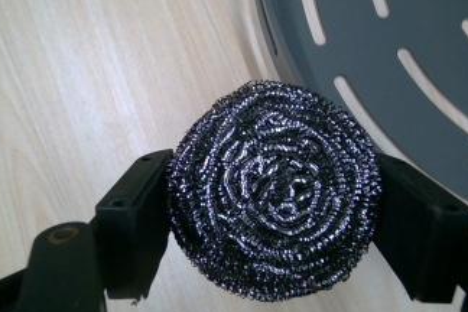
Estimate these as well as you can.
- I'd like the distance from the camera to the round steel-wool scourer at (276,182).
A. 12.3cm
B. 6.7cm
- B
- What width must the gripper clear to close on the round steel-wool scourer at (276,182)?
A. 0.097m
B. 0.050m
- B
